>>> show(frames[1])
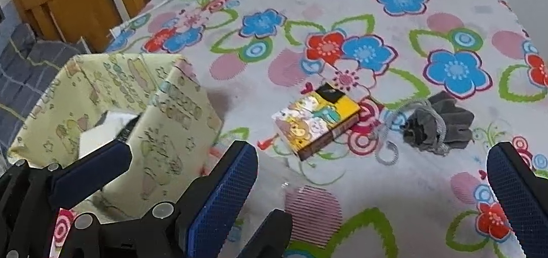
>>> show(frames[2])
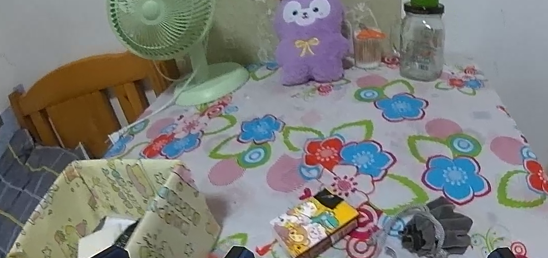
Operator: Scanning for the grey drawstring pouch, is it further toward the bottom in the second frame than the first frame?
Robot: Yes.
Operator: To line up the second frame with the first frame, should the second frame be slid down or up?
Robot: Up.
